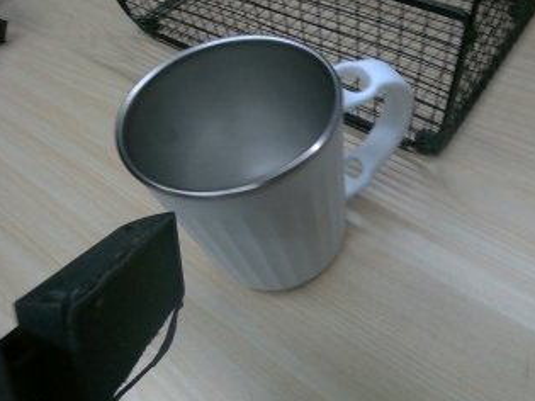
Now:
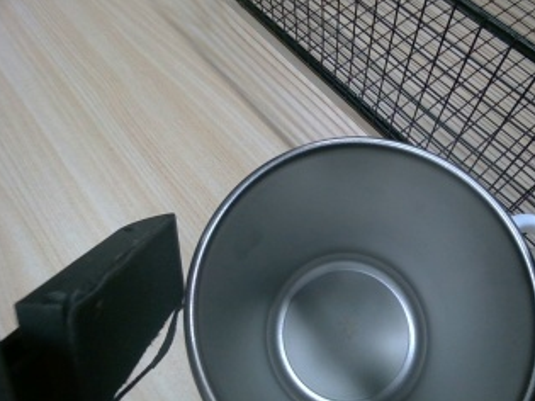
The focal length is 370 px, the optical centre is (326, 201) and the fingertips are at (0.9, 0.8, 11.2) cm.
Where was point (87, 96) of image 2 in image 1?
[41, 130]
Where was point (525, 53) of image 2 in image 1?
out of view
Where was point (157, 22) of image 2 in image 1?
[90, 67]
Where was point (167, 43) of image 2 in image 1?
[101, 79]
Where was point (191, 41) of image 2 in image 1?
[120, 73]
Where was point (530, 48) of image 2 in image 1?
out of view
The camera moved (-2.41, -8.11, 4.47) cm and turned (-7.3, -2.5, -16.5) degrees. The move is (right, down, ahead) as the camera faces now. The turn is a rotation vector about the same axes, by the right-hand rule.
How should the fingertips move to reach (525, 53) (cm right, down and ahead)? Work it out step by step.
Match in image 1: out of view, so can't triangulate
Estimated depth ≈ 12.5 cm
Right of the camera = (x - centre x) * depth / focal length = (525 - 326) * 12.5 / 370 = 6.7 cm
Down from the camera = (y - centre y) * depth / focal length = (53 - 201) * 12.5 / 370 = -5.0 cm
From the fingertips = (right, down, depth) - fingertips = (6.7, -5.0, 12.5) - (0.9, 0.8, 11.2) = (5.8, -5.8, 1.3) cm
Between the fingers? no
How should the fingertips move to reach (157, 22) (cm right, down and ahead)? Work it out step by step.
Match in image 1: (90, 67)
Lens distortion: small
Without the rotation = (90, 67) rotated by (7.3, 2.5, 16.5) degrees = (153, -48)
Parallax in y = -48 - 22 = -70 px
Pixels from centre = -48 - 201 = -249 px
Depth = (focal length * move down - pixels from centre * move ahead) / parallax = (370 * (-8.11) - (-249) * 4.47) / (-70) = (-3000.7 - (-1113.03)) / (-70) = -1887.67 / (-70) = 27.0 cm
Right of the camera ≈ -12.5 cm
Down from the camera ≈ -13.2 cm
From the fingertips = (right, down, depth) - fingertips = (-12.5, -13.2, 27.0) - (0.9, 0.8, 11.2) = (-13.4, -14.0, 15.8) cm
Between the fingers? no
